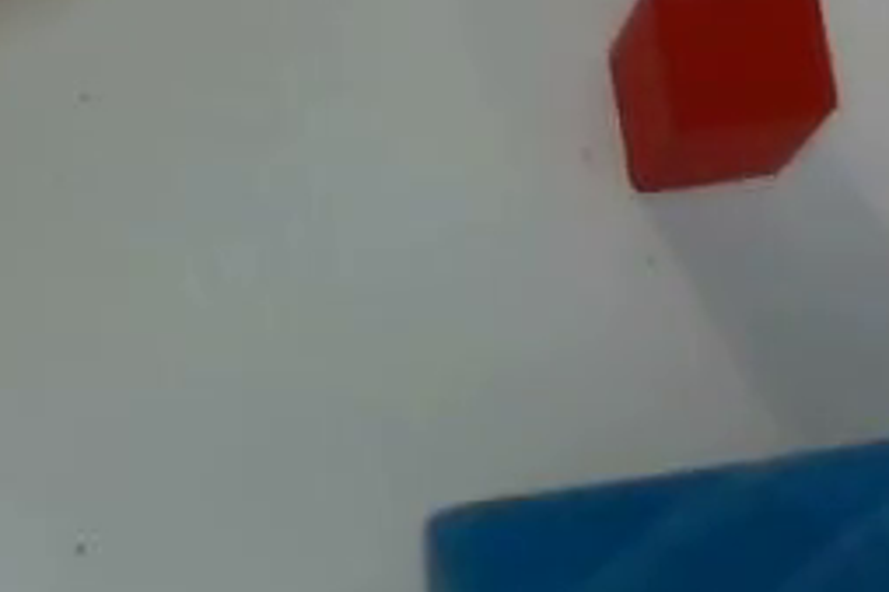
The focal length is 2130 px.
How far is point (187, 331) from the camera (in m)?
0.372
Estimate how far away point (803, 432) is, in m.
0.375
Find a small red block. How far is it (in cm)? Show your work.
Pixel: (726, 82)
Edges: (618, 88), (828, 52)
Apparent size = √((828 - 618)² + (88 - 52)²) = 213 px
Real size ≈ 3.6 cm
Distance from the camera = focal length × real size / apparent size = 2130 × 3.6 / 213 = 36.0 cm
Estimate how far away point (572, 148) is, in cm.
38.3
